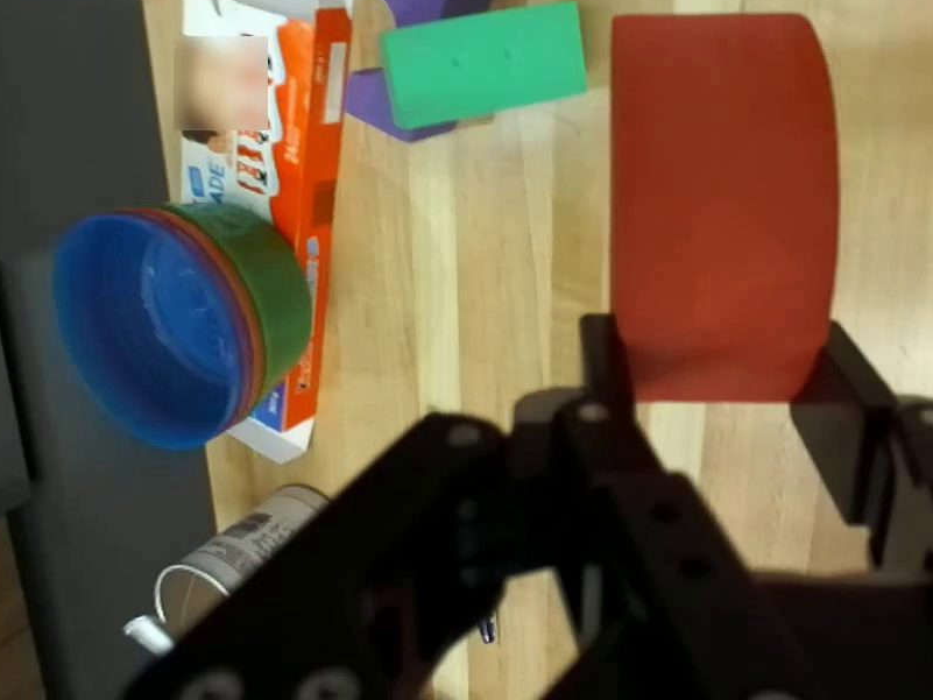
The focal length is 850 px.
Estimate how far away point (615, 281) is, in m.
0.148
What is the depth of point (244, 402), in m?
0.392
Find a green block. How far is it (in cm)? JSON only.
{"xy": [481, 63], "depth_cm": 31.9}
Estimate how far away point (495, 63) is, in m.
0.321
